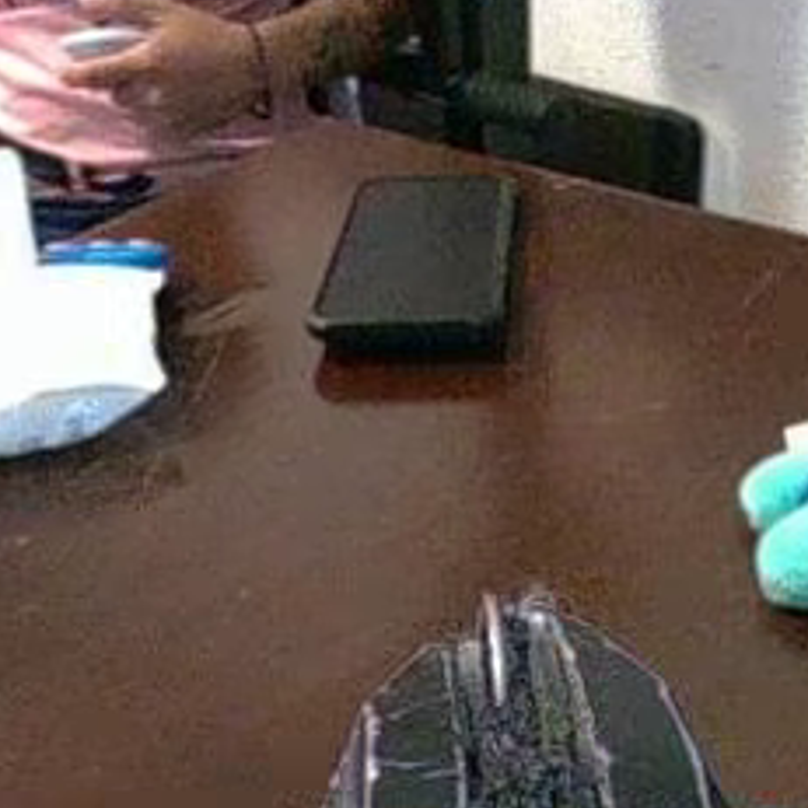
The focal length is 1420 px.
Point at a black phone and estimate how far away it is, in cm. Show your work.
Location: (417, 281)
Opposite edges: (330, 265), (512, 265)
Size in the image = 512 − 330 = 182 px
Real size ≈ 7.5 cm
Distance from the camera = focal length × real size ÷ size in the image = 1420 × 7.5 ÷ 182 = 58.5 cm
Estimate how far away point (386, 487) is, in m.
0.477
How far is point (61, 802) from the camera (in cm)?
37.2
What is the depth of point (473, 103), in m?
1.052
